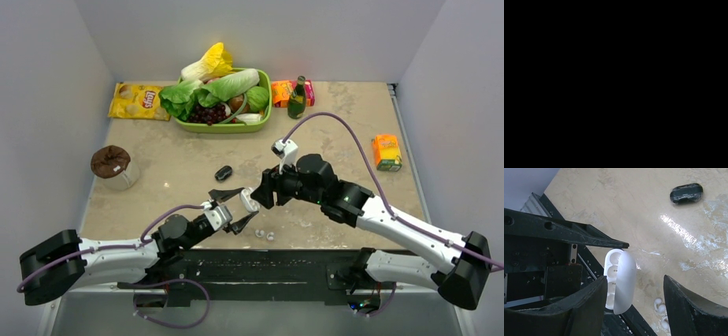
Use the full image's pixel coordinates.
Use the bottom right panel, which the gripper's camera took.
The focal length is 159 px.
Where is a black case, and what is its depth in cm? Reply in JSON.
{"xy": [686, 193], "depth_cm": 32.0}
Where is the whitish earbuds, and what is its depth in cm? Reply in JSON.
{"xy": [659, 306], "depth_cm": 32.0}
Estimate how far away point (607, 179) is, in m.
0.450
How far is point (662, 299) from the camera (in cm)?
33.0
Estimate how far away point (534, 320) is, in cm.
4.5
